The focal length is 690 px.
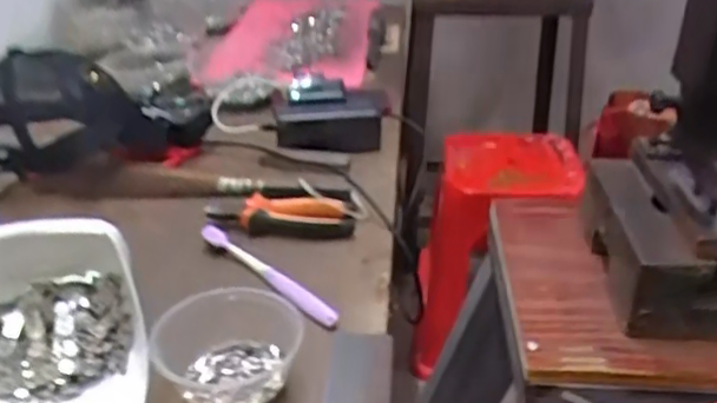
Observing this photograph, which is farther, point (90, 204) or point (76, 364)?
point (90, 204)

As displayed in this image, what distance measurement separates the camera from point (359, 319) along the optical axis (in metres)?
0.578

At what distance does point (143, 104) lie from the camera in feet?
2.791

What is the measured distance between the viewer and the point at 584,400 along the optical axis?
598 mm

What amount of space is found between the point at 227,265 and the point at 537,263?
320 millimetres

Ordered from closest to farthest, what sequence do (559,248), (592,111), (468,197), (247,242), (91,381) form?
1. (91,381)
2. (247,242)
3. (559,248)
4. (468,197)
5. (592,111)

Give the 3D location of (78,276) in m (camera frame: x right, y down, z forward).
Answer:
(-0.242, 0.065, 0.597)

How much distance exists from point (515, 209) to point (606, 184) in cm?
13.4

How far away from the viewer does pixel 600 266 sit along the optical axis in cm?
70.6

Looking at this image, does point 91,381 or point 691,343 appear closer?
point 91,381

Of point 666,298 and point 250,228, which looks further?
point 250,228

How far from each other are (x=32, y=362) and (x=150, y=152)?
15.51 inches

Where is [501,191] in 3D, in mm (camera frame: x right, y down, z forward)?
(299, -21, 1444)

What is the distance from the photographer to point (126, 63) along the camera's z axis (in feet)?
3.701

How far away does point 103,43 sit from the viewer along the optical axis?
1156mm

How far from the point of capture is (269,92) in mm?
980

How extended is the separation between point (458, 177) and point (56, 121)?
3.118 ft

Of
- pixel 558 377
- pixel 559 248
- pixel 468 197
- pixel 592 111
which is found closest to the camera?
pixel 558 377

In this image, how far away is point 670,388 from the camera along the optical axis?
1.931 ft

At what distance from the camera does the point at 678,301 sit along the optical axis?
0.599 m

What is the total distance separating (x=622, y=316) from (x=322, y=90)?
1.603 feet

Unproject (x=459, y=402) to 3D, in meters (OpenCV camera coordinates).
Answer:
(0.142, 0.284, 0.976)

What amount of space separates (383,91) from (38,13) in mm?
606
